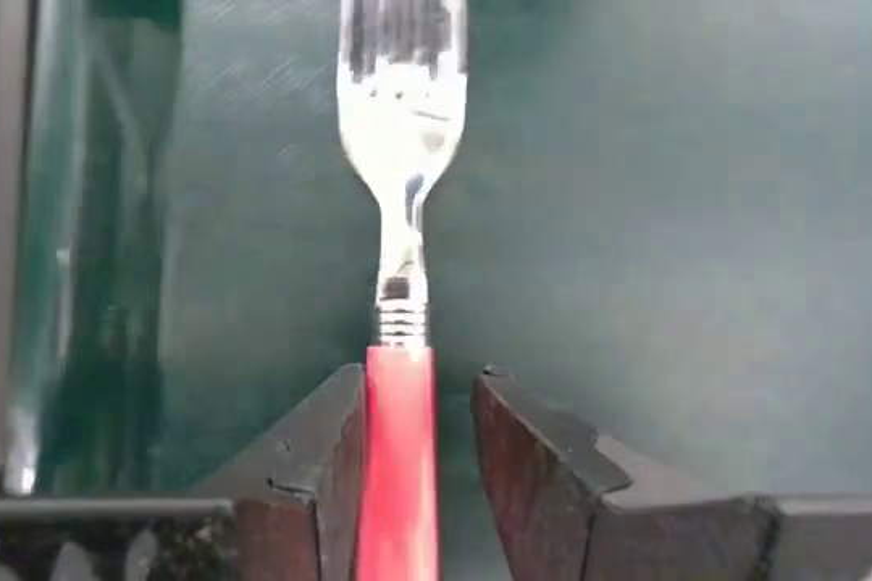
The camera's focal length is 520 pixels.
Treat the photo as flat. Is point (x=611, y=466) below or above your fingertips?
Below
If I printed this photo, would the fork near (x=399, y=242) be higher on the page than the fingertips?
Yes
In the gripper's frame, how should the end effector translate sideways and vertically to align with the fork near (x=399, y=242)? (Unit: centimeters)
0.4cm left / 2.7cm up
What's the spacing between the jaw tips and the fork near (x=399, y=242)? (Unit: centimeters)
Approx. 3.1cm
